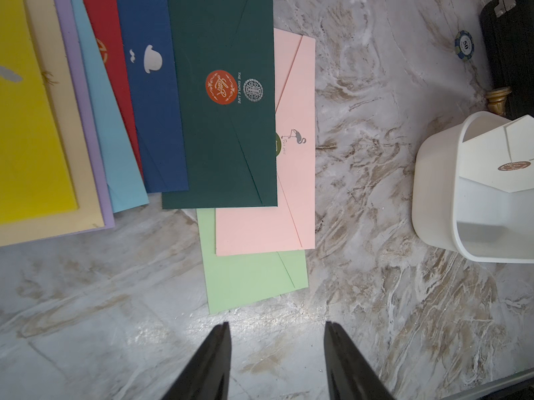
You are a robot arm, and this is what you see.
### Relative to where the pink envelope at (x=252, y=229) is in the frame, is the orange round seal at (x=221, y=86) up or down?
up

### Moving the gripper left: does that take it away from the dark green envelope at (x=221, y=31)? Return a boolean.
false

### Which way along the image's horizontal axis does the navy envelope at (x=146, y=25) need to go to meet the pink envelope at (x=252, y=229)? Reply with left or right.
right

